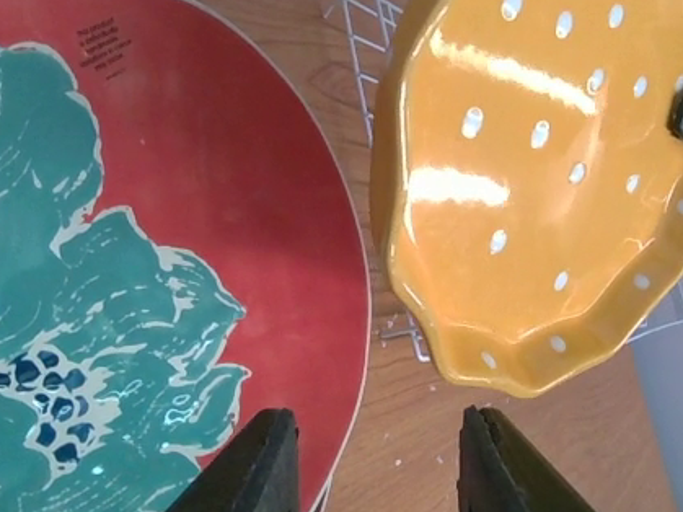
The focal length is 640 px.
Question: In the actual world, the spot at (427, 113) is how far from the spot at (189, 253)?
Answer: around 4.5 in

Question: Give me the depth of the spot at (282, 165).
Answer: around 10.8 in

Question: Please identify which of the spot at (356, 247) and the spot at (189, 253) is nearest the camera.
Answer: the spot at (189, 253)

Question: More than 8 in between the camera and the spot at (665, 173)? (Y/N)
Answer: Y

